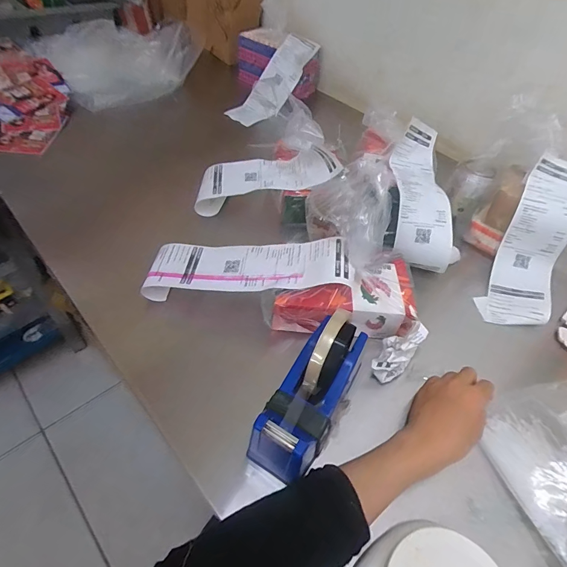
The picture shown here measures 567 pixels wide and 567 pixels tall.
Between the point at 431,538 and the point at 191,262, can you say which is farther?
the point at 191,262

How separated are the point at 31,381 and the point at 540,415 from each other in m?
1.379

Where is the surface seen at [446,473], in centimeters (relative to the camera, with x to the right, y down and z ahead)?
(17.4, 20.2, 38.7)

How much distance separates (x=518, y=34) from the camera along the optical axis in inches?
25.87

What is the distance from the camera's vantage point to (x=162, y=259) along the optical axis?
493mm

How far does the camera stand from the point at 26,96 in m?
0.763

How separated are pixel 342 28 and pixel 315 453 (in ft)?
3.038

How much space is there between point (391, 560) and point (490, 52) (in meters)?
0.842

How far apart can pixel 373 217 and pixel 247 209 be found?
0.367 meters

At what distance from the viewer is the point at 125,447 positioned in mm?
1229

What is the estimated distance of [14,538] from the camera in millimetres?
1061

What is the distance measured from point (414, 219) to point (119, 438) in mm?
1202

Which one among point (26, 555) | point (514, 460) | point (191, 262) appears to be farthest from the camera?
point (26, 555)

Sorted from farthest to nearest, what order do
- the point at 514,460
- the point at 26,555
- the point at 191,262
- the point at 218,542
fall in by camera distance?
the point at 26,555
the point at 191,262
the point at 514,460
the point at 218,542

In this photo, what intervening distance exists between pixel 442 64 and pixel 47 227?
37.06 inches

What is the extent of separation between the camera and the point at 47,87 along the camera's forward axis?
80.5 centimetres

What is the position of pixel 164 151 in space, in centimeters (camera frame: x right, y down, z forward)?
(-32.8, -36.3, 100.0)

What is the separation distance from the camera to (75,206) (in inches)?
35.10

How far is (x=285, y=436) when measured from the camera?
1.032 ft

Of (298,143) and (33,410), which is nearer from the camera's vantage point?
(298,143)

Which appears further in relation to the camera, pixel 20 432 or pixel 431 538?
pixel 20 432

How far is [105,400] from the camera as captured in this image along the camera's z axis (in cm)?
124.1

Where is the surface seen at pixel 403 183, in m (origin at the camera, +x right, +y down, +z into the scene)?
(0.172, -0.143, 0.519)
